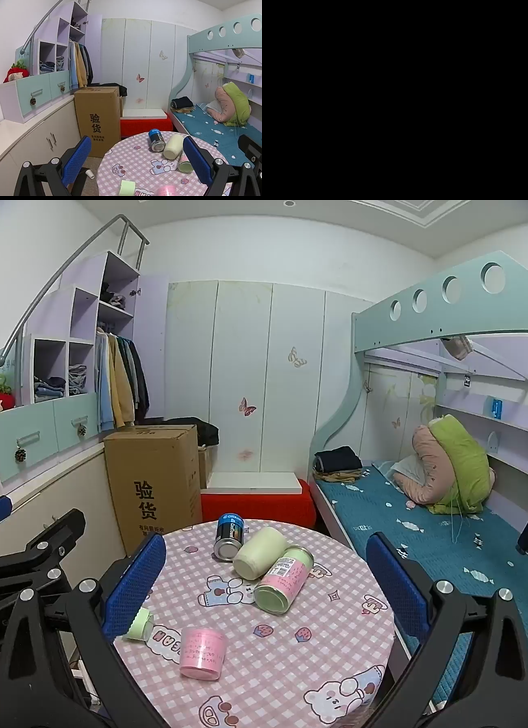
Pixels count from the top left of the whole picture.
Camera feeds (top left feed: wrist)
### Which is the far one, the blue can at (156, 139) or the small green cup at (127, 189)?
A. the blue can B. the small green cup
A. the blue can

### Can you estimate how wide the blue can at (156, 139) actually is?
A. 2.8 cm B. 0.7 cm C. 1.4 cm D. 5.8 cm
D. 5.8 cm

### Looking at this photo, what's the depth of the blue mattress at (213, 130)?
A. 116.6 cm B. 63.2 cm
A. 116.6 cm

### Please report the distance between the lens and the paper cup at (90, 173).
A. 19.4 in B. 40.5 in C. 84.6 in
B. 40.5 in

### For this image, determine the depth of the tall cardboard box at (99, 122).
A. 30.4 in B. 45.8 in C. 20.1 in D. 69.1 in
B. 45.8 in

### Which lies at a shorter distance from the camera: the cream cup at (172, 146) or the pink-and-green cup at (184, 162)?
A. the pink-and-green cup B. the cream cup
A. the pink-and-green cup

